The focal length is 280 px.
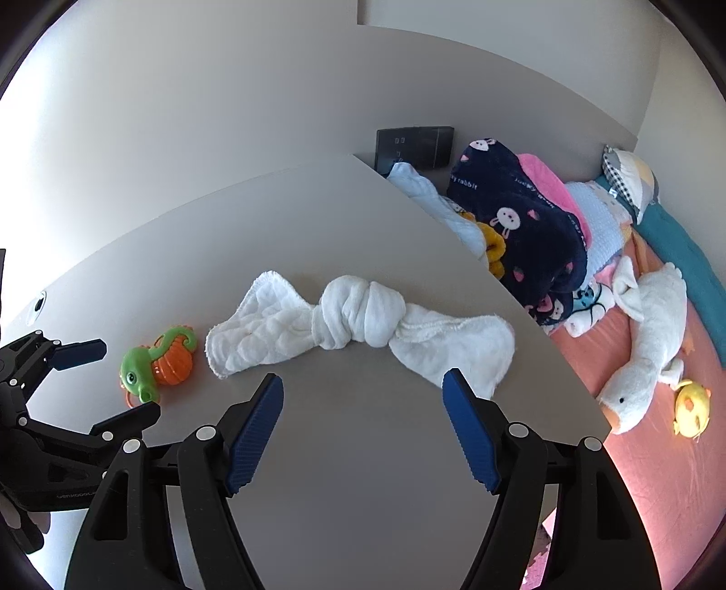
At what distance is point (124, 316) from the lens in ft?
0.67

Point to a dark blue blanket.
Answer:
(522,218)

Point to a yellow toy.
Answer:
(692, 404)

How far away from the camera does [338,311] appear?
0.17 meters

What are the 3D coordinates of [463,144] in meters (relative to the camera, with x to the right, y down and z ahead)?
(0.205, -0.330, 0.477)

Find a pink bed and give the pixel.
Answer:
(658, 454)

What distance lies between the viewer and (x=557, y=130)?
578 millimetres

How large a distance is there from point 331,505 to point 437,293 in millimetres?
186

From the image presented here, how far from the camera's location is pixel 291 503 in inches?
5.35

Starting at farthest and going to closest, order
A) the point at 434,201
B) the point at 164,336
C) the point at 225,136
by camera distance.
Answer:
the point at 434,201, the point at 225,136, the point at 164,336

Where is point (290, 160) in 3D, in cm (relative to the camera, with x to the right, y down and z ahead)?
(-10.6, -20.9, 35.5)

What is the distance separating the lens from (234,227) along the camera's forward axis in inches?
11.00

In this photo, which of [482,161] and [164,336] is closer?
[164,336]

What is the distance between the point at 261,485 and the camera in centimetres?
14.1

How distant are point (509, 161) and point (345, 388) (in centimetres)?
45.3

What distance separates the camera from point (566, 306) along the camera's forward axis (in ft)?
1.29

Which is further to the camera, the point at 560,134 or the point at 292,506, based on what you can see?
the point at 560,134

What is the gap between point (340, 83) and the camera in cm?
29.1

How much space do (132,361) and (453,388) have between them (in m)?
0.21

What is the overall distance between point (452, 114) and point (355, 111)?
0.20m

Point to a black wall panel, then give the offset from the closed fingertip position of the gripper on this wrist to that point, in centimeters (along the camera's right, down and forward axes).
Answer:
(415, 145), offset (9.2, -31.8, 30.0)

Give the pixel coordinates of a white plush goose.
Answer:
[645, 345]

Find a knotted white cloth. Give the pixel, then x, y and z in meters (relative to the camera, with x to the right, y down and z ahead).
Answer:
(359,318), at (-0.002, 0.008, 0.173)
